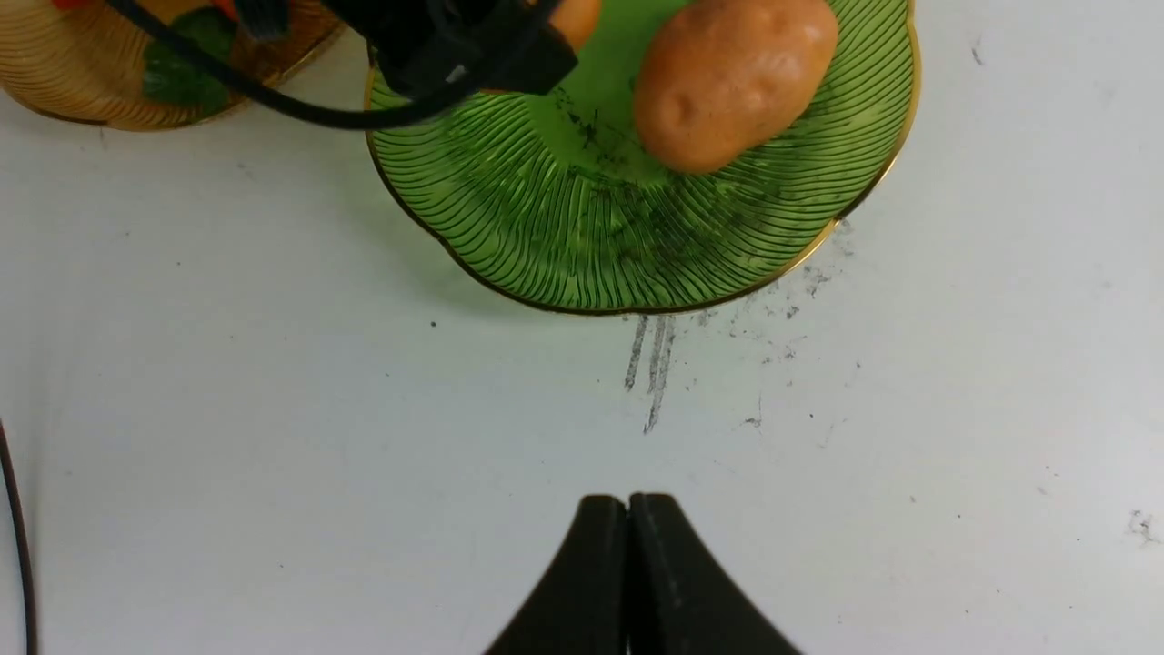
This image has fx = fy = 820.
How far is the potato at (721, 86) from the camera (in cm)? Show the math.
Actual span ≈ 7.8 cm
Endpoints: (635, 86), (817, 86)
Apparent span = 817 − 635 = 182 px
Depth = focal length × actual span ÷ apparent span = 820 × 7.8 ÷ 182 = 35.1 cm
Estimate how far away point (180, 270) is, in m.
0.432
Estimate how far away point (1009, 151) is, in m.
0.377
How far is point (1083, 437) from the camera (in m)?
0.352
